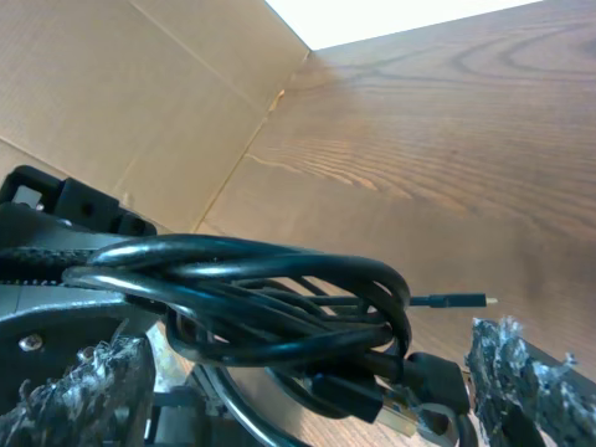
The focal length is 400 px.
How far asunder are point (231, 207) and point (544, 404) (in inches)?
36.27

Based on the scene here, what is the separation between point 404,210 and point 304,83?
1.873 ft

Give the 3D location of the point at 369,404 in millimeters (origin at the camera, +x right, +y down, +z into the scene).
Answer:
(21, 54, 119)

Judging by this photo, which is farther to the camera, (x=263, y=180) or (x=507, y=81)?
(x=263, y=180)

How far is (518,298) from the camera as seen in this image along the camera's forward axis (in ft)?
1.335

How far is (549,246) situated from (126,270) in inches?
16.76

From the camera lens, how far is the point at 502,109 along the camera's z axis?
0.537 m

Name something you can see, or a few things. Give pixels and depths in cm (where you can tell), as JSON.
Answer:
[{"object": "cardboard wall", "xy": [93, 75], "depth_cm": 84.5}, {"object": "small plug", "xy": [453, 299], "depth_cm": 45.6}, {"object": "gold-tipped connector", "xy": [410, 404]}]

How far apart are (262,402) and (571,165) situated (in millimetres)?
502

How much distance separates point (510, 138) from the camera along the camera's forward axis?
50.6 cm

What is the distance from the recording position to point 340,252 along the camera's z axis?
0.625 metres

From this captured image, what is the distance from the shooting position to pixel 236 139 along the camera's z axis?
3.430 ft

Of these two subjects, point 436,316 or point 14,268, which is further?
point 436,316

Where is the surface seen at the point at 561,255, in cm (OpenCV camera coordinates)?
(26.3, 3.2, 39.8)

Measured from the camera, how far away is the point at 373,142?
0.701 meters

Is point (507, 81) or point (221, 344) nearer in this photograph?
point (221, 344)

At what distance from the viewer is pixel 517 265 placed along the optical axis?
0.424 meters

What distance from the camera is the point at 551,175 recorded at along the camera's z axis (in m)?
0.444
